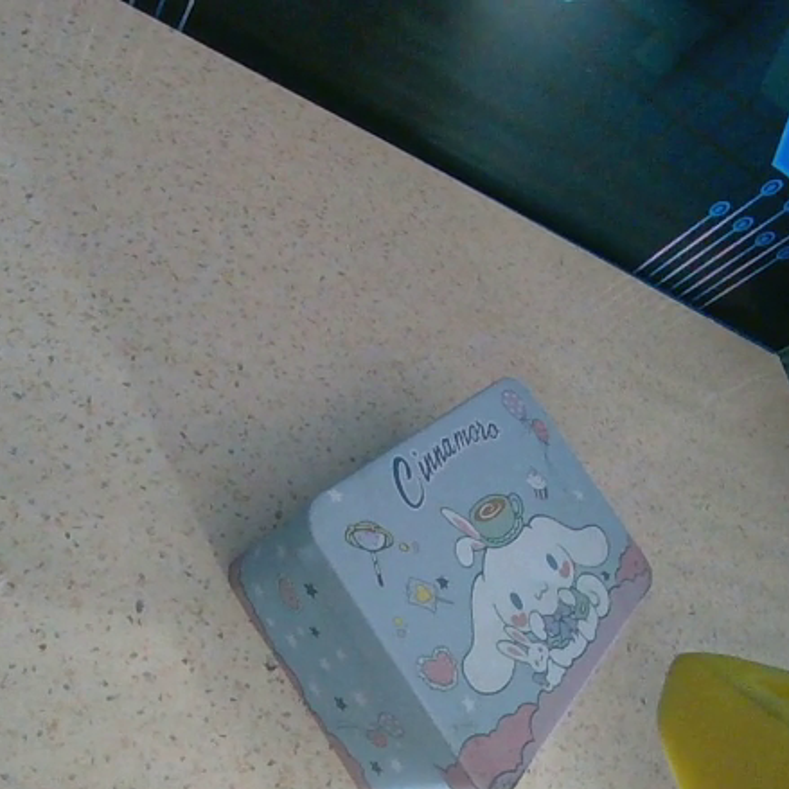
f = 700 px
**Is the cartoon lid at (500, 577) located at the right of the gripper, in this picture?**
Yes.

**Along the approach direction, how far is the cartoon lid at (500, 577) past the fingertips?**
Roughly 0.170 meters.

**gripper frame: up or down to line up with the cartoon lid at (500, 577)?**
Down.

